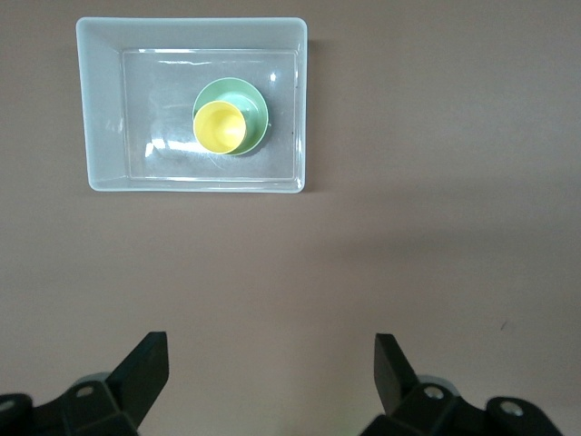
distance camera to the spot at [326, 422]: 68.5 cm
the spot at [42, 276] distance from lens: 64.1 cm
the spot at [179, 59] distance from viewpoint: 58.0 cm
distance from camera to the spot at [250, 262]: 63.5 cm
viewer distance to the spot at [231, 399]: 67.8 cm
